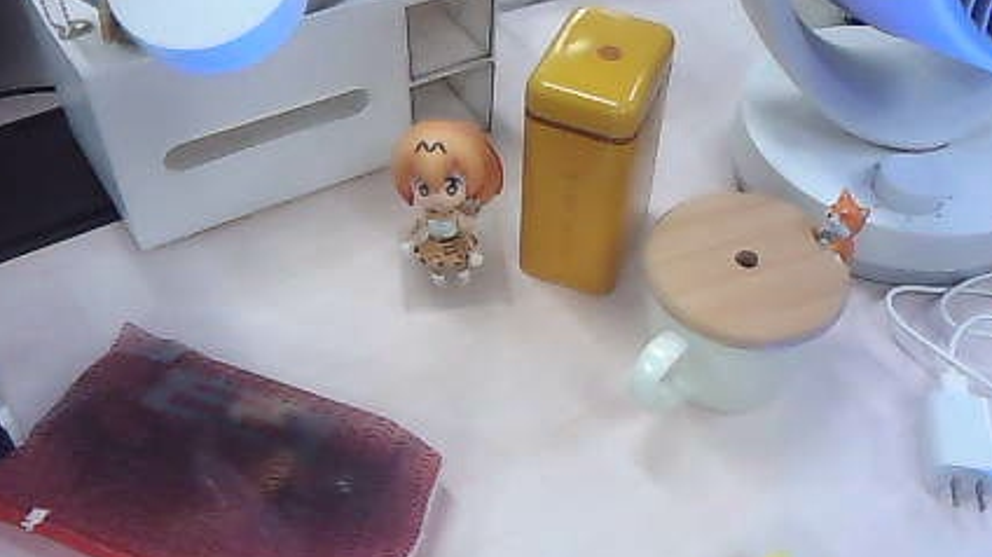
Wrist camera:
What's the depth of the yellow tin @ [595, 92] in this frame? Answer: Estimated at 52.4 centimeters.
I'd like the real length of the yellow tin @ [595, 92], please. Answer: About 15.4 centimeters.
